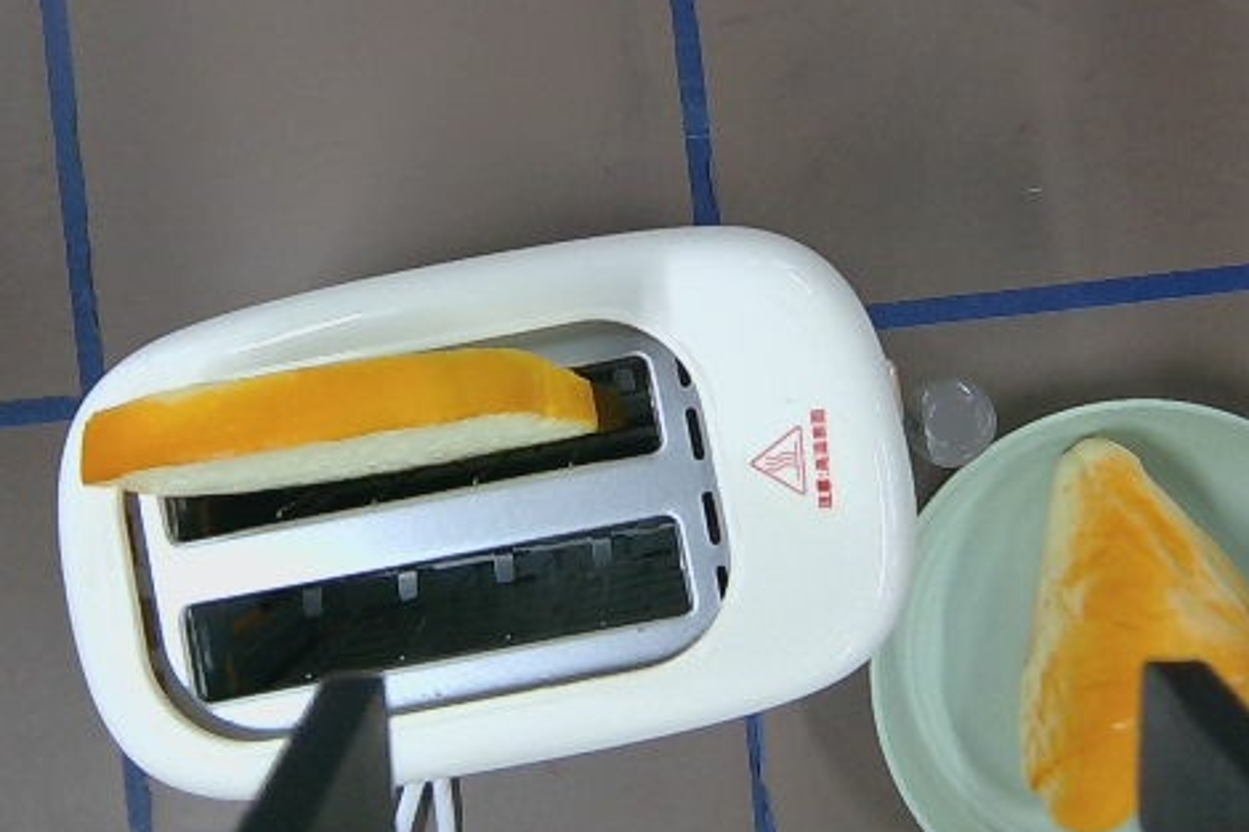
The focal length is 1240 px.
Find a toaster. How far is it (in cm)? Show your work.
Pixel: (678, 567)
Endpoints: (68, 594), (903, 432)
Size in the image = sqrt((903 - 68)^2 + (594 - 432)^2) = 851 px
Physical size: about 21.7 cm
Distance from the camera = focal length * physical size / size in the image = 1240 * 21.7 / 851 = 31.6 cm
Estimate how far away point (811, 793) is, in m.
0.479
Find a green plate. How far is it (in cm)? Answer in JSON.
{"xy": [944, 673], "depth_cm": 47.4}
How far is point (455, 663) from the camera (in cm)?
31.8
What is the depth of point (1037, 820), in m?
0.469
